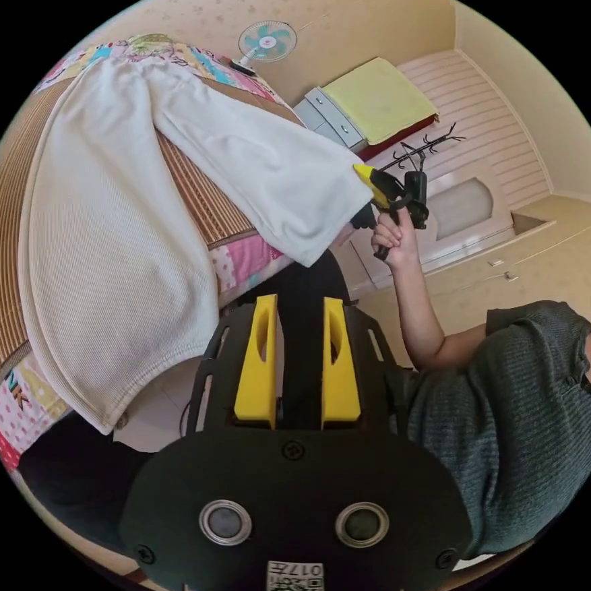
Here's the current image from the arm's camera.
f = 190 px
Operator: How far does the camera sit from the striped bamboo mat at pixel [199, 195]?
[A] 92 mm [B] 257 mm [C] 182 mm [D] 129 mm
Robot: [B]
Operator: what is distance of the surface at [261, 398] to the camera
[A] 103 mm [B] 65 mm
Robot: [B]
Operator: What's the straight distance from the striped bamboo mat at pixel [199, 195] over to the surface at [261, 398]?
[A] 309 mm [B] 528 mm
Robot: [A]
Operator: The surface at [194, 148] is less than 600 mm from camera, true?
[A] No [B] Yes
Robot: [B]
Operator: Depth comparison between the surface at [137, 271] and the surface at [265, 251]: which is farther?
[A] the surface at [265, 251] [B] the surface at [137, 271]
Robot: [A]
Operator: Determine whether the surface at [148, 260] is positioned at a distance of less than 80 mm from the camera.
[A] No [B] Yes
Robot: [A]
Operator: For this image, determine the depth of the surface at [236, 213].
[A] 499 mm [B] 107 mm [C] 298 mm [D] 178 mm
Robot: [C]
